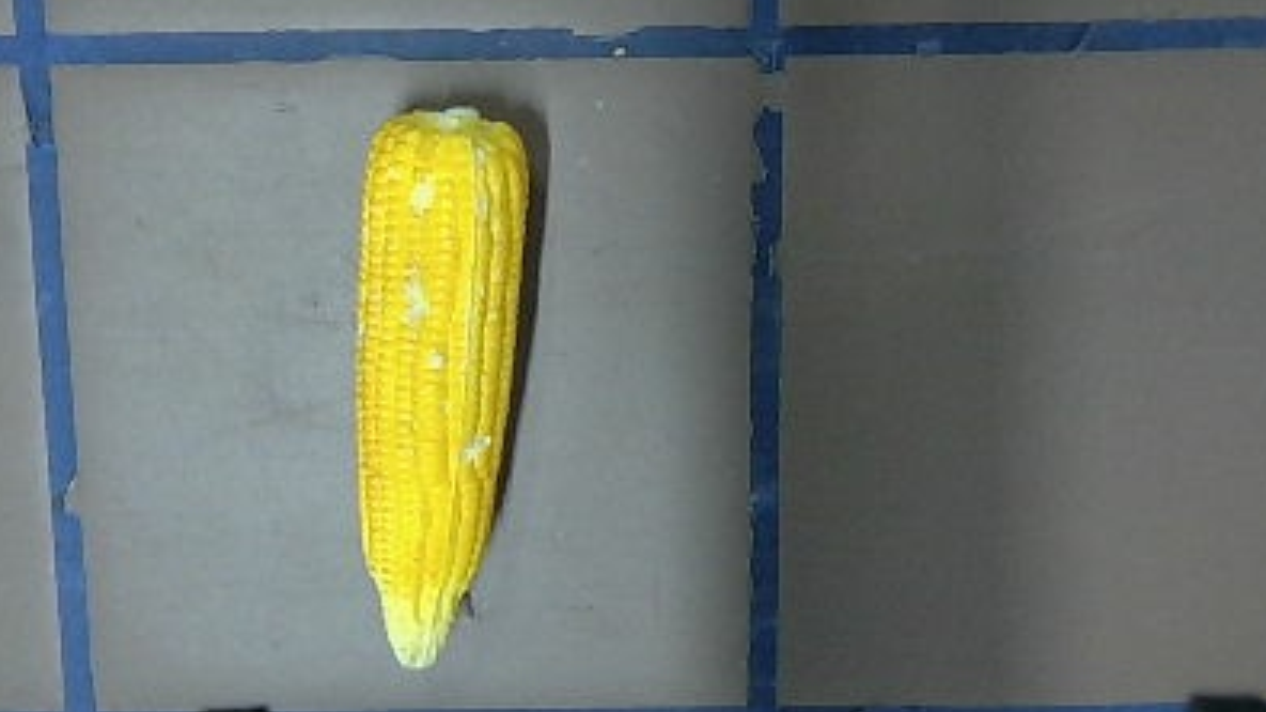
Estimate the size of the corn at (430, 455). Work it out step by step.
True span ≈ 18.4 cm
Opposite edges: (419, 666), (450, 109)
Span in the image = √((450 - 419)² + (666 - 109)²) = 558 px
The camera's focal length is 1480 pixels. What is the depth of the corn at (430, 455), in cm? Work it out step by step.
Distance = focal length × true span / span in the image = 1480 × 18.4 / 558 = 48.8 cm
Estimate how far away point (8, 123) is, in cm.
48.8
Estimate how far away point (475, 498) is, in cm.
48.1
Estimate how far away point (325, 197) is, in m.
0.49
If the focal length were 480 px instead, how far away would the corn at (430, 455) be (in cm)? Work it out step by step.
Distance = focal length × true span / span in the image = 480 × 18.4 / 558 = 15.8 cm
